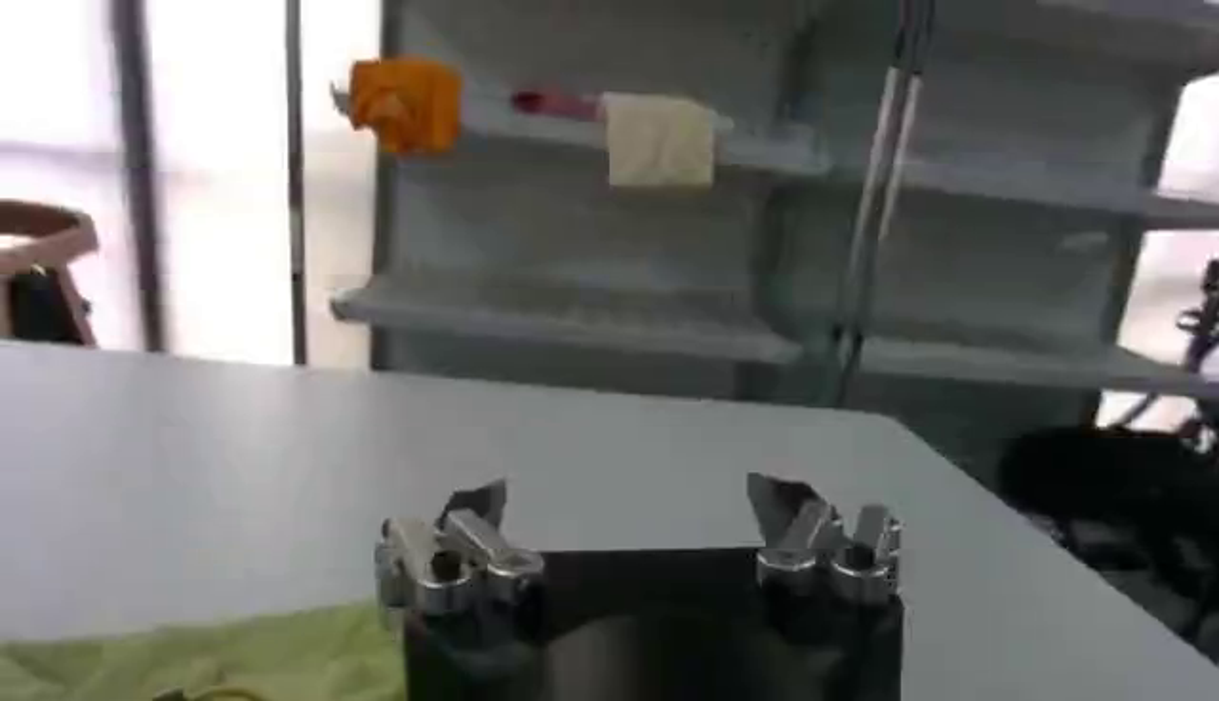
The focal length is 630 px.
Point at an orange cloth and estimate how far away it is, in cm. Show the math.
Position in the image: (404, 88)
Edge pixels: (351, 105), (459, 105)
Apparent size = 459 − 351 = 108 px
Real size ≈ 18.0 cm
Distance = focal length × real size / apparent size = 630 × 18.0 / 108 = 105.0 cm
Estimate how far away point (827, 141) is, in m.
1.210
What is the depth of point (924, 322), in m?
1.557
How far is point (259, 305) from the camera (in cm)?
173.4
